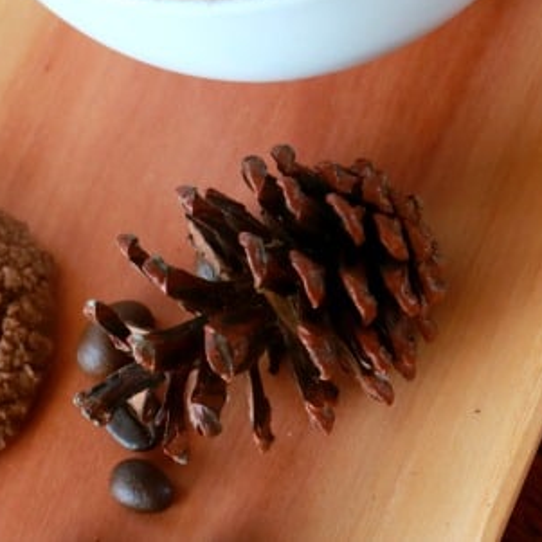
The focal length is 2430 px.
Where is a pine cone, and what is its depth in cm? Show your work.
Location: (276, 301)
Opposite edges: (81, 409), (420, 218)
Size in pixels = sqrt((420 - 81)^2 + (409 - 218)^2) = 389 px
Actual size: about 5.4 cm
Distance from the camera = focal length * actual size / size in pixels = 2430 * 5.4 / 389 = 33.7 cm
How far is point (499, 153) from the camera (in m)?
0.348
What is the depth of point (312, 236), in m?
0.335
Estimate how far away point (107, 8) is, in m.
0.318
